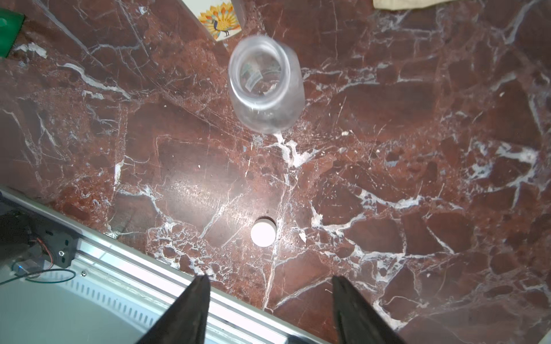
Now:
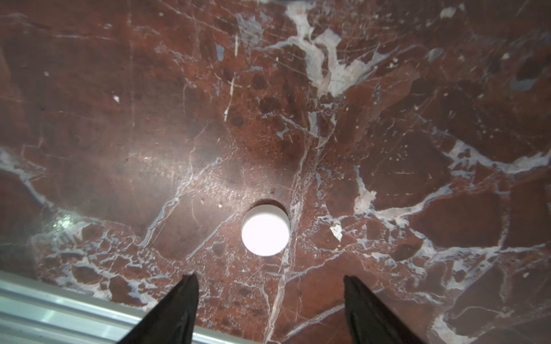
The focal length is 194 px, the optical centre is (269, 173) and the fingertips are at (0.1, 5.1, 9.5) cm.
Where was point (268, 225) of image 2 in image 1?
[264, 229]
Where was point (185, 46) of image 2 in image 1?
[230, 146]
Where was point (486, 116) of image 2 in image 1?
[375, 178]
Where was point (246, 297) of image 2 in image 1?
[252, 274]
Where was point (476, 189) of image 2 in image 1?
[380, 216]
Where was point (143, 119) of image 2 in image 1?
[209, 175]
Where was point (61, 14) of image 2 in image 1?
[183, 134]
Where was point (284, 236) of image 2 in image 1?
[274, 237]
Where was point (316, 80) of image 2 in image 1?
[287, 160]
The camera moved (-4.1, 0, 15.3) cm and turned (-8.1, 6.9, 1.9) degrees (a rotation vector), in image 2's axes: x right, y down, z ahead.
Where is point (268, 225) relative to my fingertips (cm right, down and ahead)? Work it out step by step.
In image 1: (264, 229)
Lens distortion: small
Without the rotation = (264, 229) rotated by (8.1, -6.9, -1.9) degrees = (242, 201)
Parallax in x = 242 - 268 = -26 px
Pixels from centre = 242 - 269 = -27 px
Depth = (focal length * move right - pixels from centre * move ahead) / parallax = (194 * (-4.1) - (-27) * 15.3) / (-26) = (-795.4 - (-413.1)) / (-26) = -382.3 / (-26) = 14.7 cm
Right of the camera ≈ 0.0 cm
Down from the camera ≈ 3.7 cm
Offset = (right, down, depth) - fingertips = (0.0, 3.7, 14.7) - (0.1, 5.1, 9.5) = (-0.1, -1.4, 5.2) cm
Would the fingertips close on that exact spot? no
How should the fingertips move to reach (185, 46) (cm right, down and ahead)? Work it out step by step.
In image 1: (230, 146)
Lens distortion: small
Without the rotation = (230, 146) rotated by (8.1, -6.9, -1.9) degrees = (202, 118)
Parallax in y = 118 - 46 = 72 px
Pixels from centre = 118 - 173 = -55 px
Depth = (focal length * move down - pixels from centre * move ahead) / parallax = (194 * 0 - (-55) * 15.3) / 72 = (0 - (-841.5)) / 72 = 841.5 / 72 = 11.7 cm
Right of the camera ≈ -5.0 cm
Down from the camera ≈ -7.2 cm
Offset = (right, down, depth) - fingertips = (-5.0, -7.2, 11.7) - (0.1, 5.1, 9.5) = (-5.1, -12.3, 2.2) cm
Would the fingertips close on that exact spot? no
